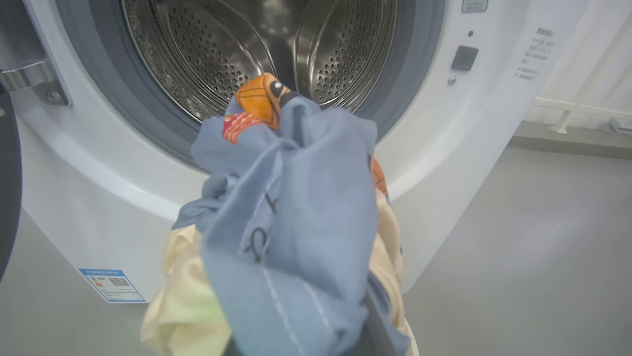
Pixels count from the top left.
- camera to point (577,136) distance pls
(Unit: centimeters) Round it.
- About 132 cm from the camera.
- Figure out whether the steel drum at (247,50) or point (584,149) is nearer the camera.
- It looks like the steel drum at (247,50) is nearer.
- For this image, determine the depth of point (100,91). (Unit: centimeters) Round it.
- That's 22 cm.
